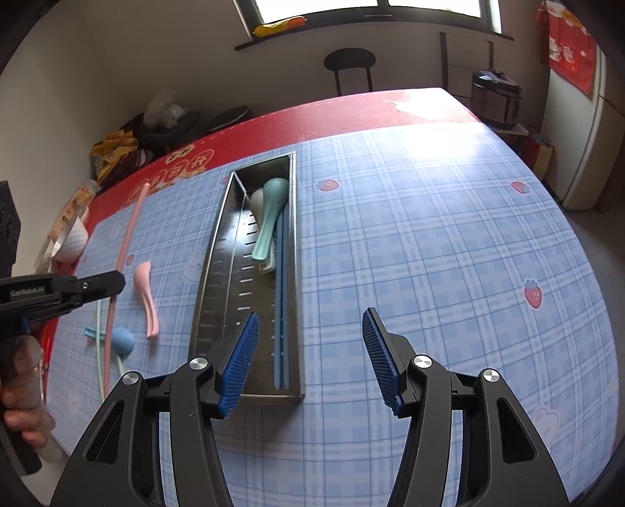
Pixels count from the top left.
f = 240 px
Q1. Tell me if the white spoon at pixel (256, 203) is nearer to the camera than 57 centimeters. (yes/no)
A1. Yes

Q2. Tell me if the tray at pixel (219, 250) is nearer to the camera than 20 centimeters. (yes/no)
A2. No

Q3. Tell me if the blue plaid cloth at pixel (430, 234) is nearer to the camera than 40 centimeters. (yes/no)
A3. Yes

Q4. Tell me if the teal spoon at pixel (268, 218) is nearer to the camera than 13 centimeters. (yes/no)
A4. No

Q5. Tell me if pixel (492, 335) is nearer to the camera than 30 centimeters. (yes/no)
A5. Yes

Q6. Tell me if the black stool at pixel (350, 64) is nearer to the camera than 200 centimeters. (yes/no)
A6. Yes

